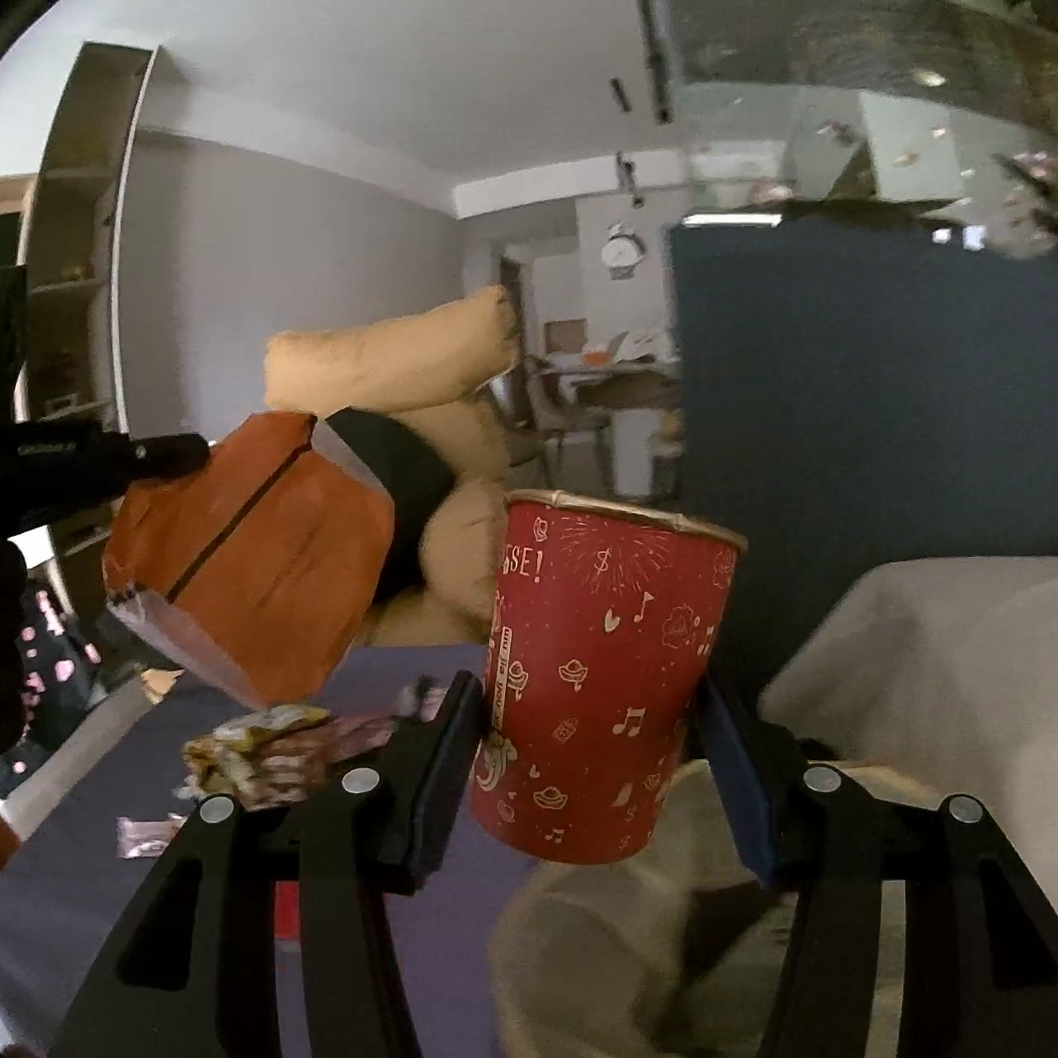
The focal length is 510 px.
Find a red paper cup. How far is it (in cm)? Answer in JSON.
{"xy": [602, 686], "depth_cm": 9.8}
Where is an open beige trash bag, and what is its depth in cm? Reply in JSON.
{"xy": [589, 975], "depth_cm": 20.9}
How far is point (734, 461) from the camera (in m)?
0.388
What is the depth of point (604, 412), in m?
2.866
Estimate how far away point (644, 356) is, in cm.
263.7
